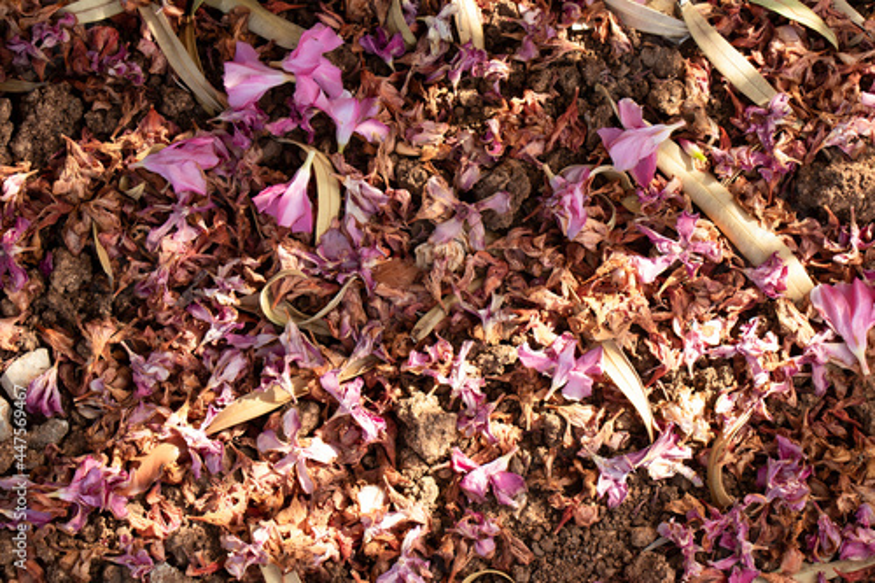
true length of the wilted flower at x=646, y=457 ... 4.4 cm
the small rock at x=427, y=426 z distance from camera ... 51.3 cm
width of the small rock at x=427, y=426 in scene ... 2.9 cm
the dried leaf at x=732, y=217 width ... 1.3 cm
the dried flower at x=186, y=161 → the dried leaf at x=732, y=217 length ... 24.5 cm
